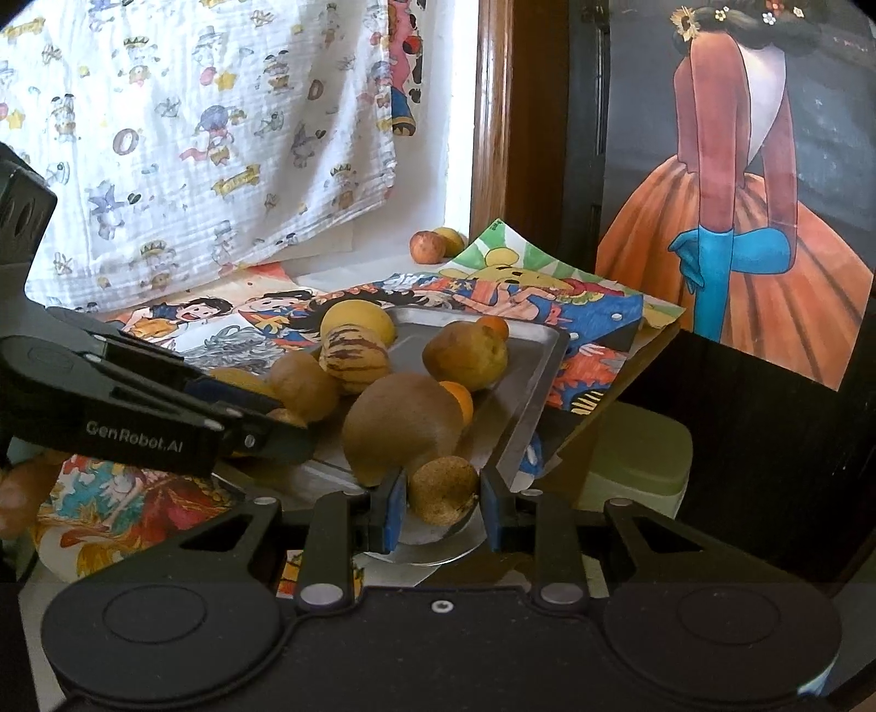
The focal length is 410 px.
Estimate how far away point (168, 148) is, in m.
0.36
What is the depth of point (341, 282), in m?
0.58
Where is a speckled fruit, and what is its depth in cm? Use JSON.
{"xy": [444, 489], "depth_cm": 13.5}
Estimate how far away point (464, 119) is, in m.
0.67
